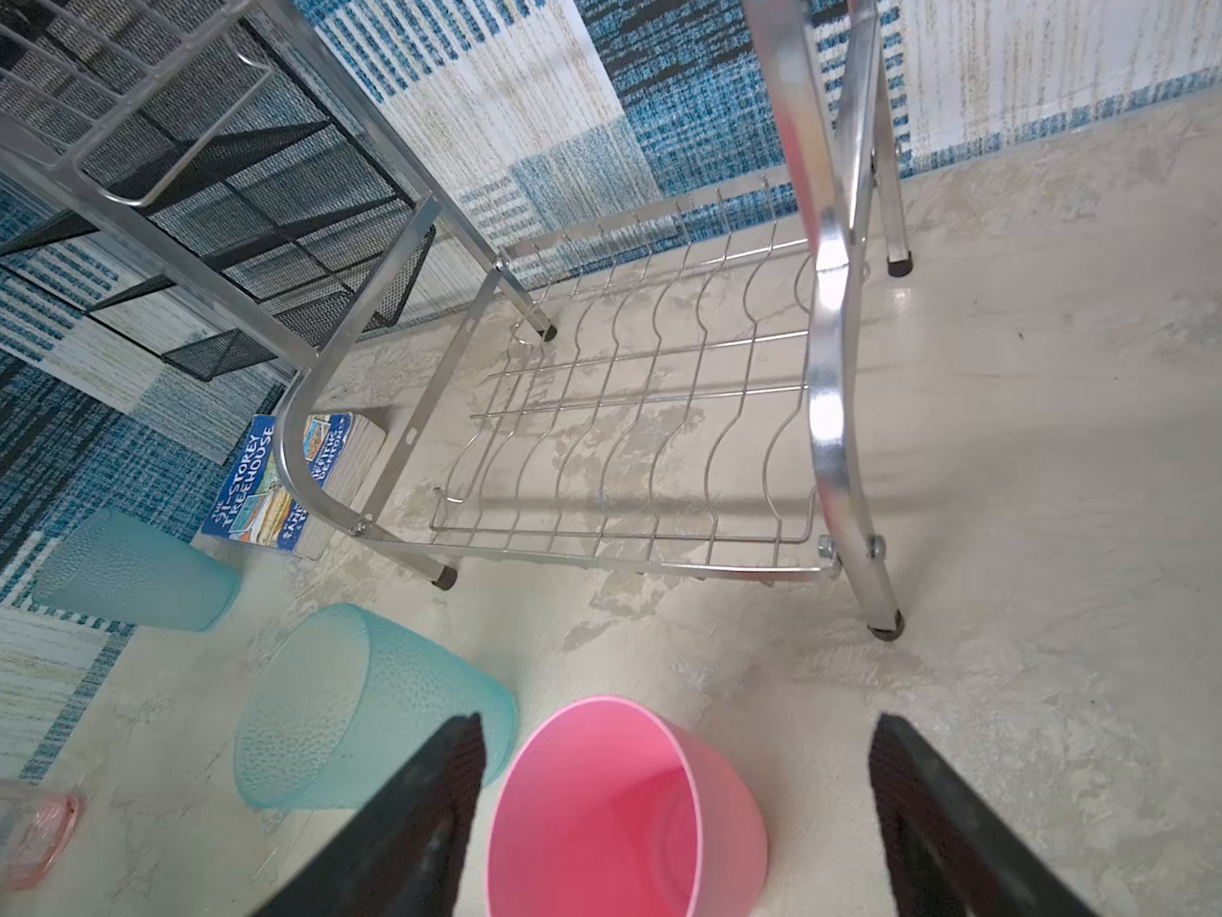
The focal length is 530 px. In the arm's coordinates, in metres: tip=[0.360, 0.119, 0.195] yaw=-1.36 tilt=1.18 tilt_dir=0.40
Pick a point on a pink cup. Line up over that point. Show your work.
Pink cup: pixel (628, 839)
Where the gripper would land: (851, 835)
Gap right in the picture ≈ -0.098 m
Gap up in the picture ≈ 0.002 m
Picture right, in the arm's axes = (cos(yaw), sin(yaw)) = (cos(-1.36), sin(-1.36)) = (0.209, -0.978)
Picture up, in the arm's axes = (-sin(yaw), cos(yaw)) = (0.978, 0.209)
Move = gap right × picture right + gap up × picture up = -0.098 × (0.209, -0.978) + 0.002 × (0.978, 0.209) = (-0.019, 0.096) m
Goal = tip + move = (0.360, 0.119) + (-0.019, 0.096) = (0.341, 0.215) m
Length of the move = √((-0.019)² + 0.096²) = 0.098 m
Lined up before the move (within 0.02 m)? 0.098 ≥ 0.02, so no
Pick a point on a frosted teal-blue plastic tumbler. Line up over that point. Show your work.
Frosted teal-blue plastic tumbler: pixel (360, 687)
Where the gripper would land: (851, 835)
Gap right in the picture ≈ -0.172 m
Gap up in the picture ≈ 0.048 m
Picture right, in the arm's axes = (cos(yaw), sin(yaw)) = (cos(-1.36), sin(-1.36)) = (0.209, -0.978)
Picture up, in the arm's axes = (-sin(yaw), cos(yaw)) = (0.978, 0.209)
Move = gap right × picture right + gap up × picture up = -0.172 × (0.209, -0.978) + 0.048 × (0.978, 0.209) = (0.011, 0.178) m
Goal = tip + move = (0.360, 0.119) + (0.011, 0.178) = (0.371, 0.297) m
Length of the move = √(0.011² + 0.178²) = 0.178 m
Lined up before the move (within 0.02 m)? 0.178 ≥ 0.02, so no
